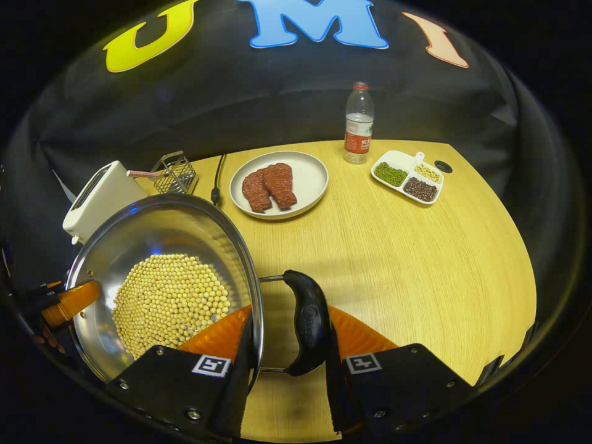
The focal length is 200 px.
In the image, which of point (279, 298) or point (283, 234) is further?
point (283, 234)

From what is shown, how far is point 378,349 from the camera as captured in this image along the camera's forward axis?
0.230 ft

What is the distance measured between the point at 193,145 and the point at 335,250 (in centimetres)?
51.5

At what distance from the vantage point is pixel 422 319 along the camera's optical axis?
21.1 cm

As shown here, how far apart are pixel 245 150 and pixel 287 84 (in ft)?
0.849

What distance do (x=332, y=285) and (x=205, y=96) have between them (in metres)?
0.554

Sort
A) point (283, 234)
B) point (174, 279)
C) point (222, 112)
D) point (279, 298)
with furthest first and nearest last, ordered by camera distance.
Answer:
point (222, 112) → point (283, 234) → point (279, 298) → point (174, 279)

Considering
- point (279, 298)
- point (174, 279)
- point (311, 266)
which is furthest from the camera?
point (311, 266)

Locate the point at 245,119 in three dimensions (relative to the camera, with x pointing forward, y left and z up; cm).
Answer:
(45.8, 13.1, 31.7)

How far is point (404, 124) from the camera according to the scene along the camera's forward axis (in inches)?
18.04

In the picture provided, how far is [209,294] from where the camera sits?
0.175 meters

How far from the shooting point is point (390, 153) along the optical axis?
436mm

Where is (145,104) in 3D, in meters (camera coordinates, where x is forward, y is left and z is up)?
(0.321, 0.403, 0.375)

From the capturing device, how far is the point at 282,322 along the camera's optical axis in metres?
0.238

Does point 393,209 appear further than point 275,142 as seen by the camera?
No

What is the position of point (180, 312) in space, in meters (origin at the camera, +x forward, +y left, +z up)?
(0.161, 0.120, -0.109)

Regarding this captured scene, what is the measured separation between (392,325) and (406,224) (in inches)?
7.84

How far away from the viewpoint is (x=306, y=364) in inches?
3.36

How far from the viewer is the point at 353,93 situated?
308 mm

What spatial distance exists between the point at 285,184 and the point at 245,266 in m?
0.293

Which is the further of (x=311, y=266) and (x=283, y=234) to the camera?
(x=283, y=234)

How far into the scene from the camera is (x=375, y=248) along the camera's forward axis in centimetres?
30.2

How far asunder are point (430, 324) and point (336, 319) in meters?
0.222
